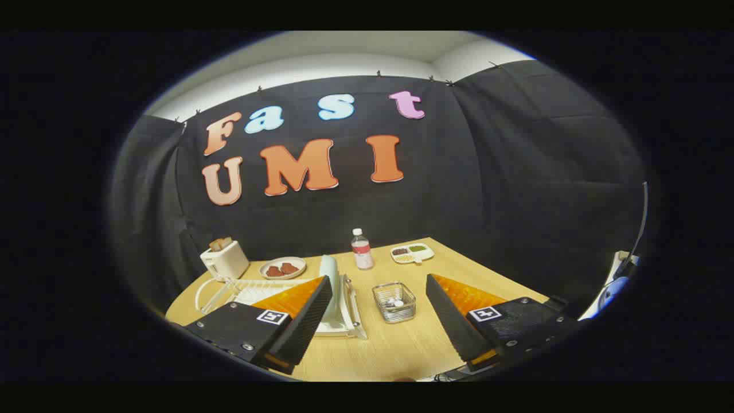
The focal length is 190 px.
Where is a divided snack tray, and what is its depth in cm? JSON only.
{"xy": [412, 253], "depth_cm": 70.7}
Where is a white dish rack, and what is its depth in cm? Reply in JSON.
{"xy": [269, 289], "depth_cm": 49.9}
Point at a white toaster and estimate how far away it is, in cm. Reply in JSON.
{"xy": [224, 258], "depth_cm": 51.7}
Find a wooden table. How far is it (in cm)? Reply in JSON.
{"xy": [390, 350], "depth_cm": 26.5}
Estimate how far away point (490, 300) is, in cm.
8.3
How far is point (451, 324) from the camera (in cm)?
8.2
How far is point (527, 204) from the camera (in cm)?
65.0
